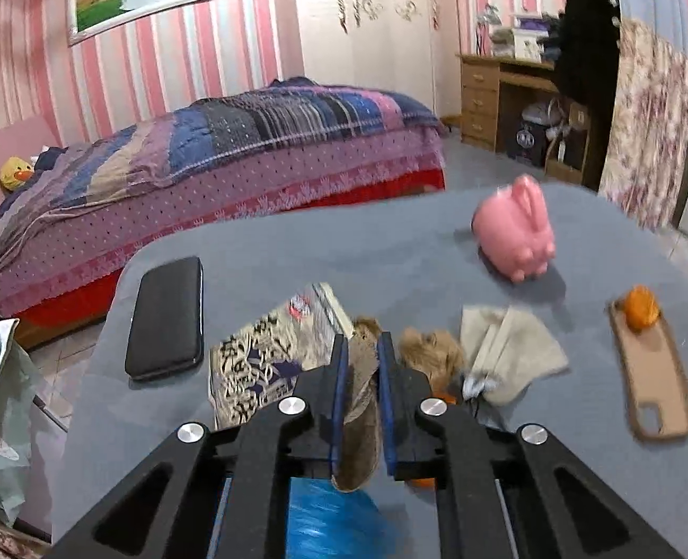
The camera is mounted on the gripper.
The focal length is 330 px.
- the spot at x=518, y=396 camera distance (mm): 201
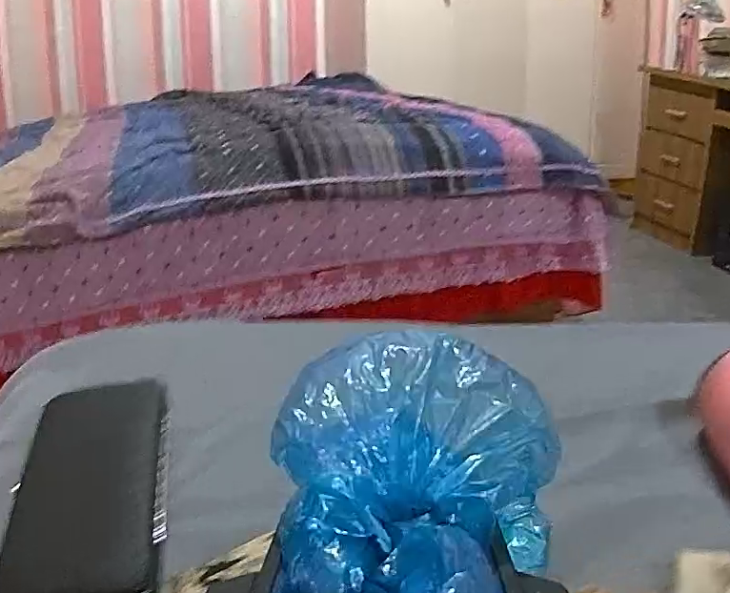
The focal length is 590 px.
- the spot at x=707, y=346 camera distance (mm): 383
